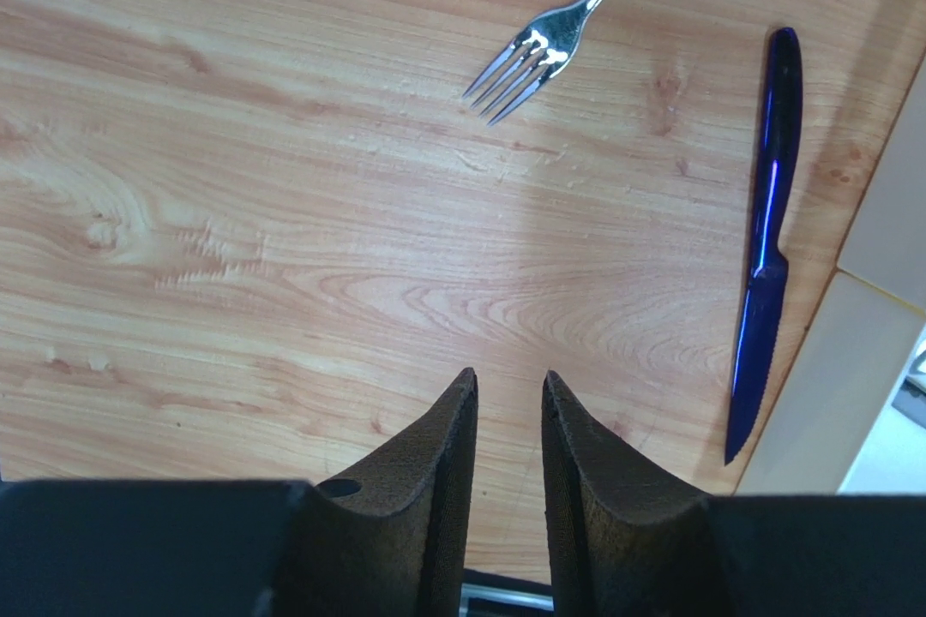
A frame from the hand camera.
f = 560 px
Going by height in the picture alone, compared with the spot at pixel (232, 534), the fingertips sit higher.
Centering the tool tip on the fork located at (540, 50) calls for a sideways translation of 1.2 cm right.
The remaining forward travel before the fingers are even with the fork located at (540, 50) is 16.2 cm.
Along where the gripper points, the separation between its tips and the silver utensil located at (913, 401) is 6.8 cm.
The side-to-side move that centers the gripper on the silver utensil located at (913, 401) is 20.6 cm right.
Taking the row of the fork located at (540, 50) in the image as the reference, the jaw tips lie below it.
